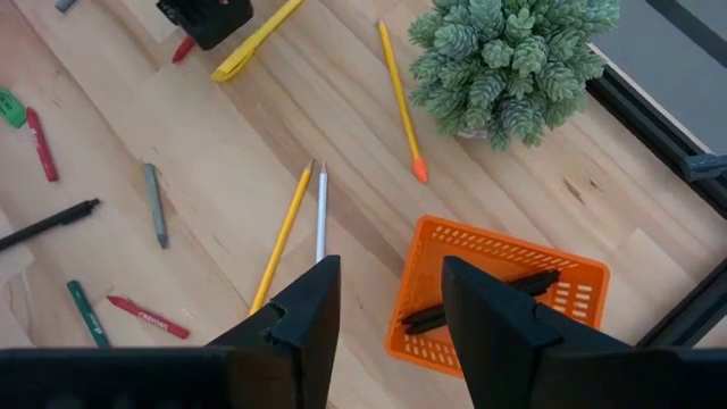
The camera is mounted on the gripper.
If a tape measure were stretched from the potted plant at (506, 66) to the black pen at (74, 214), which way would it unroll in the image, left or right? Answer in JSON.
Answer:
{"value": "left"}
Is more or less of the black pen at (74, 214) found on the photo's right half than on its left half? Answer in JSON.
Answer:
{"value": "less"}
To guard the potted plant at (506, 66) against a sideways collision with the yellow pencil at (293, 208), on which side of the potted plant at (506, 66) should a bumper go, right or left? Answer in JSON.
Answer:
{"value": "left"}
